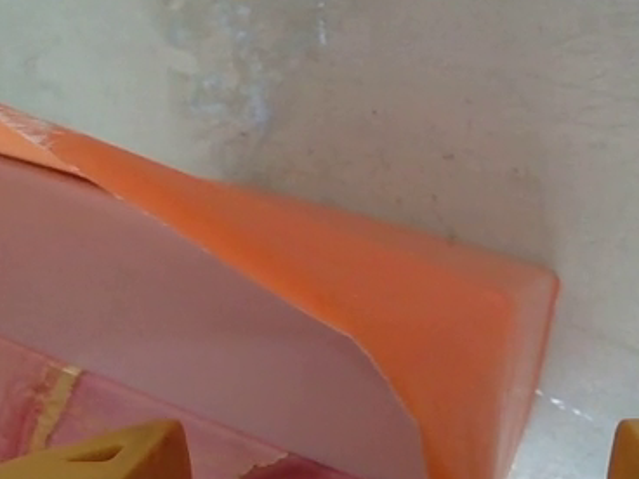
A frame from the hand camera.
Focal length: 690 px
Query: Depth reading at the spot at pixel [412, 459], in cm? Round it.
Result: Approx. 12 centimeters.
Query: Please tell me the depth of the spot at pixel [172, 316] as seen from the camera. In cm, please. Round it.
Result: Approx. 14 centimeters.
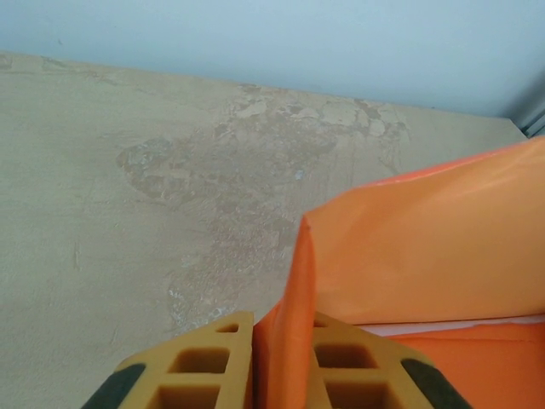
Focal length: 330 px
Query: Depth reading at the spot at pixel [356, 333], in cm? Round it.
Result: Approx. 7 centimeters.
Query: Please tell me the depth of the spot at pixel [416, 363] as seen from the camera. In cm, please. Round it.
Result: Approx. 6 centimeters.
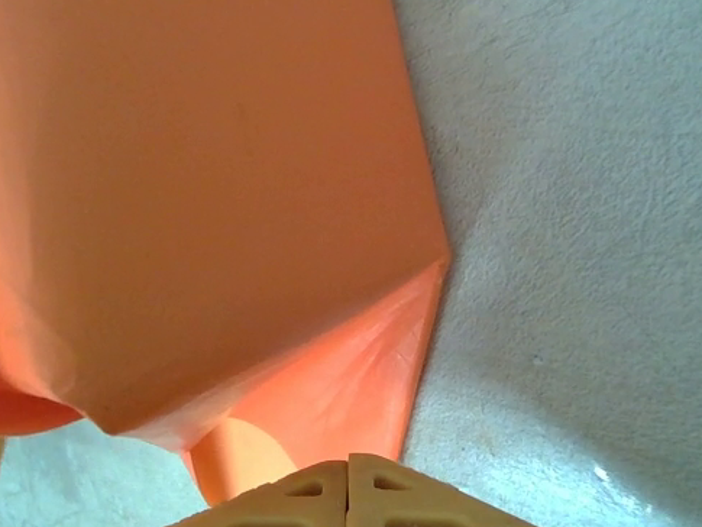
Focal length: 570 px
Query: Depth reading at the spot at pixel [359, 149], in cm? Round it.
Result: Approx. 9 centimeters.
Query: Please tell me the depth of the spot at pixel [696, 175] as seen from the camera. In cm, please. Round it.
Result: Approx. 8 centimeters.
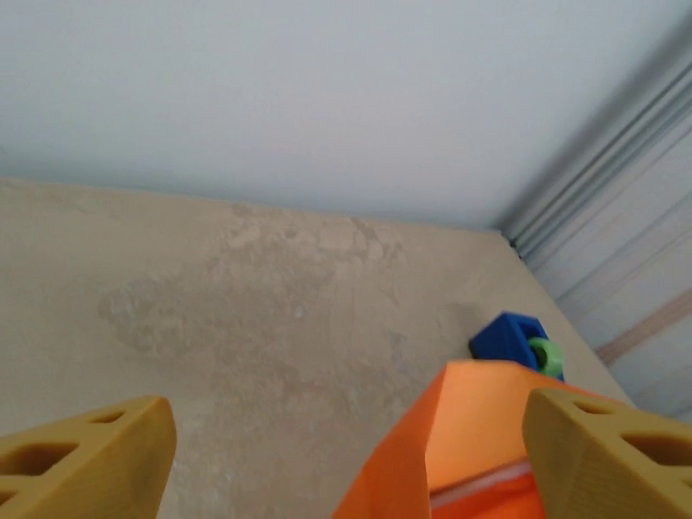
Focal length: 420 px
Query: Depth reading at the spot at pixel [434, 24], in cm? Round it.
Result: Approx. 47 centimeters.
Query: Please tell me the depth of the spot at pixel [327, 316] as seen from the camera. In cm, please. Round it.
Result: Approx. 44 centimeters.
